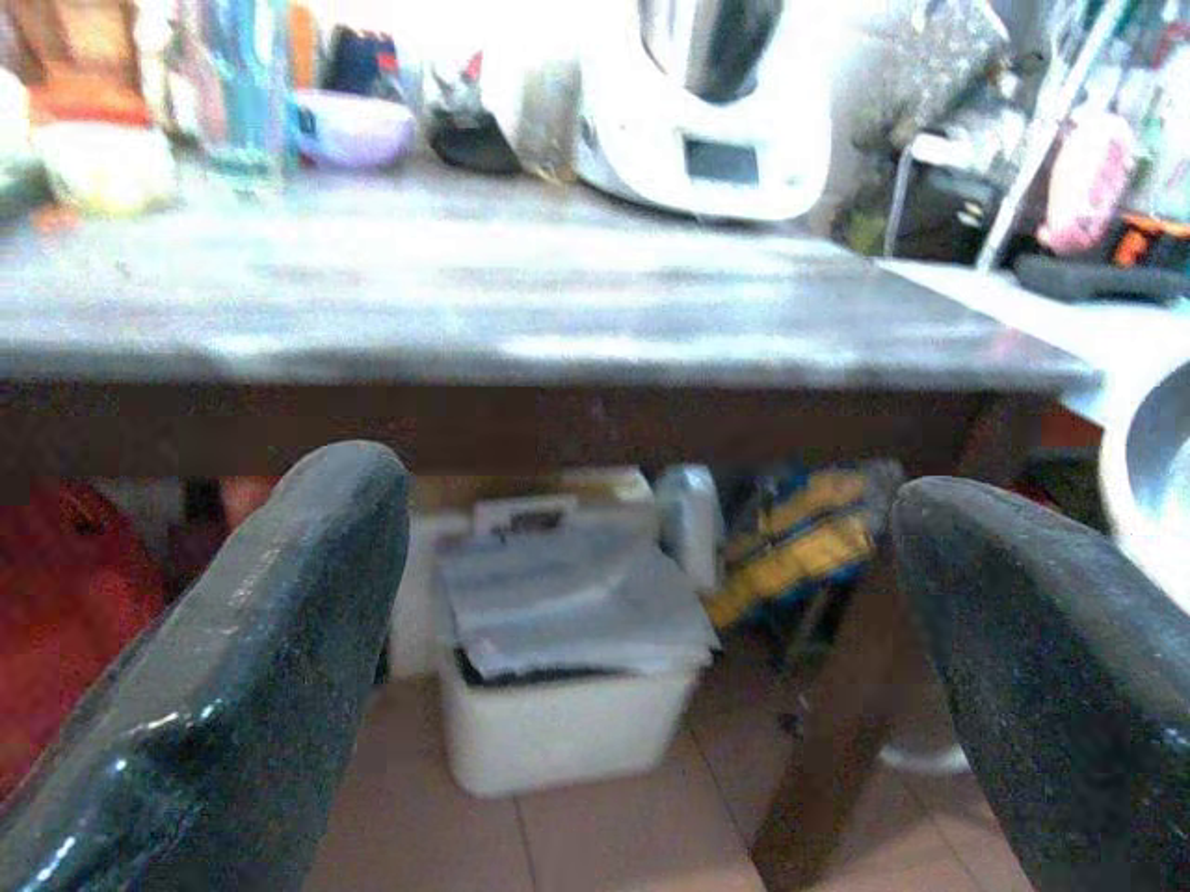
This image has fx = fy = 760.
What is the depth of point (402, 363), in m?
0.40
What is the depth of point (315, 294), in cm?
45.4
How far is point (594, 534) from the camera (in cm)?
103.9
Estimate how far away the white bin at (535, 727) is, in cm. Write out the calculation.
True size: about 28.9 cm
Endpoints: (448, 721), (670, 738)
Size in pixels = sqrt((670 - 448)^2 + (738 - 721)^2) = 223 px
Distance = focal length * true size / size in pixels = 760 * 28.9 / 223 = 98.5 cm
